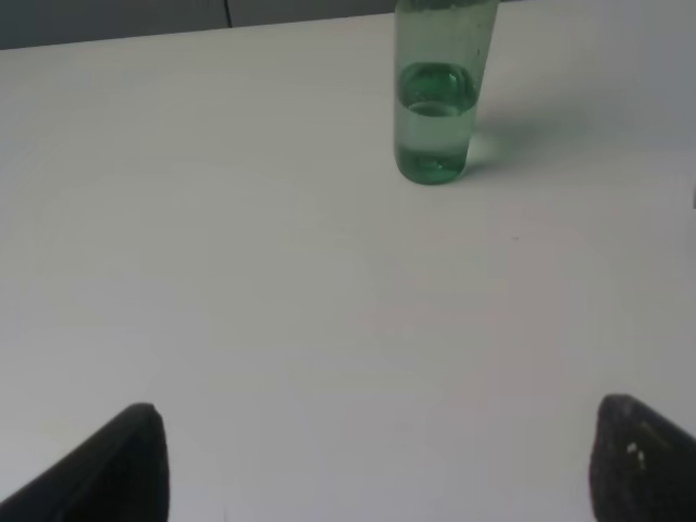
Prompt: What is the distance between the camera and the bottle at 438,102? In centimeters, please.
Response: 45.7

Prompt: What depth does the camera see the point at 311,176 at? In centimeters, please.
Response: 53.0

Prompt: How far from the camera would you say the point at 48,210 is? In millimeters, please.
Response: 507

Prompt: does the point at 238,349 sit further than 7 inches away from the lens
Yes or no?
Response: yes

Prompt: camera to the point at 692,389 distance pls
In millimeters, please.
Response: 396

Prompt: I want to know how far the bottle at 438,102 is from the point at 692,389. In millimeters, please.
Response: 241

